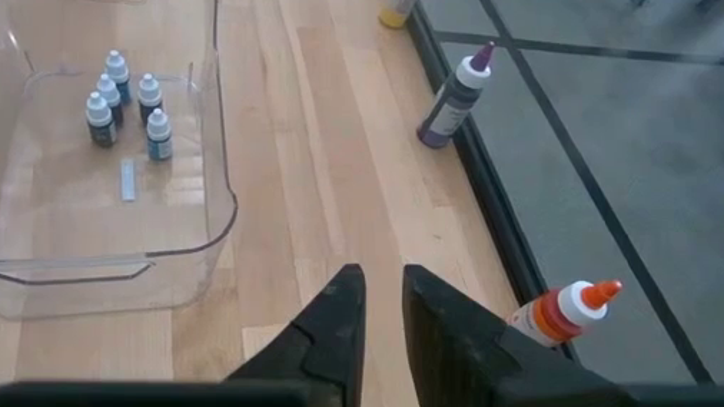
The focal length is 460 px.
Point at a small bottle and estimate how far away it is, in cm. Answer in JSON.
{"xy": [99, 119], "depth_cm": 35.8}
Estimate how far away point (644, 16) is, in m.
2.703
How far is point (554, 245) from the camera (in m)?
1.599
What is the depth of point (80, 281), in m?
0.259
